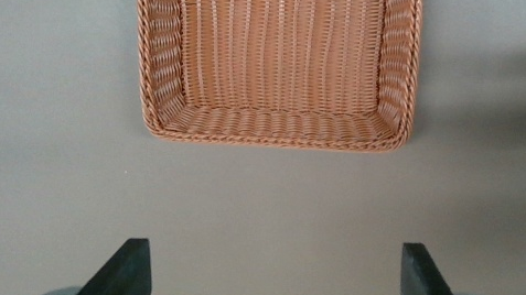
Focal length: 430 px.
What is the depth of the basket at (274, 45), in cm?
53.2
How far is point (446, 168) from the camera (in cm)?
61.4
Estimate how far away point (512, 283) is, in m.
0.645
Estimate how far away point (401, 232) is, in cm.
63.4
